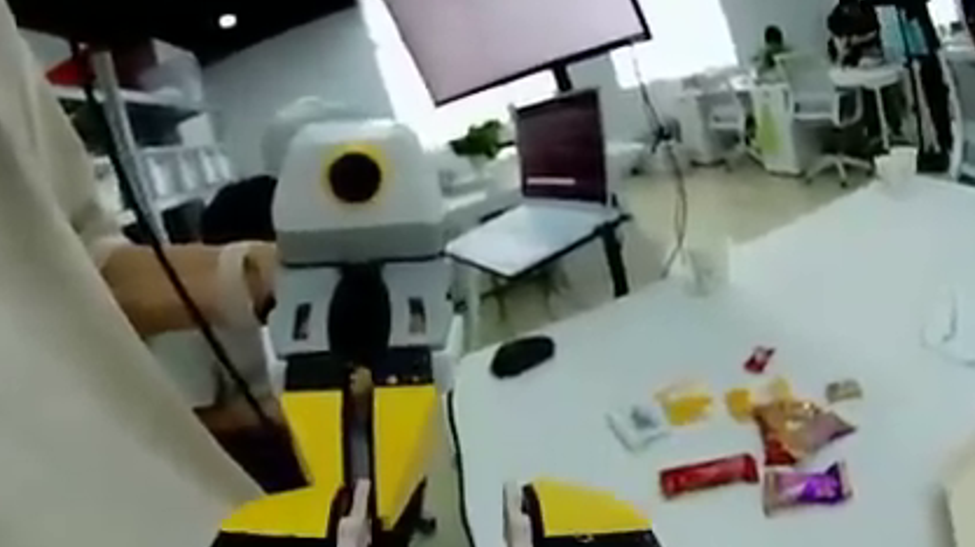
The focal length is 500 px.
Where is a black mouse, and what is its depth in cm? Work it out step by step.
Position in the image: (524, 354)
Edge pixels: (492, 368), (551, 339)
Apparent size = √((551 − 492)² + (368 − 339)²) = 66 px
Real size ≈ 9.9 cm
Distance from the camera = focal length × real size / apparent size = 500 × 9.9 / 66 = 75.0 cm
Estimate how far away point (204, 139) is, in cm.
346.4
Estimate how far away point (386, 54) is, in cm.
443.1
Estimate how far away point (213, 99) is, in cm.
459.4
